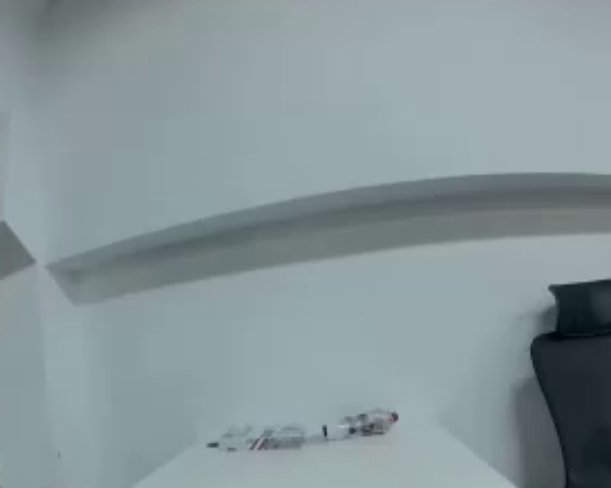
Tell me how far into the scene the point at (68, 363) sits, measured from the camera. Answer in a sentence. The picture puts the point at (68, 363) at a depth of 40.4 in.
What's the camera's distance to the point at (198, 453)? Answer in a sentence. The distance between the lens and the point at (198, 453) is 32.7 in.
What's the depth to the point at (164, 312)? Answer in a sentence. The camera is separated from the point at (164, 312) by 44.9 in.
Figure out whether the point at (466, 352) or the point at (124, 57) is nearer the camera. Answer in a sentence. Of the point at (124, 57) and the point at (466, 352), the one in front from the camera's view is the point at (466, 352).
please estimate depth for the point at (321, 421)
Answer in a sentence. The camera is separated from the point at (321, 421) by 39.6 in.
Depth to the point at (14, 117), please. Answer in a sentence. The estimated depth of the point at (14, 117) from the camera is 43.6 in.
What's the as-the-crow-flies distance from the point at (164, 312) to the point at (198, 453)? Answer in a sentence. The point at (164, 312) and the point at (198, 453) sit about 20.9 in from each other.
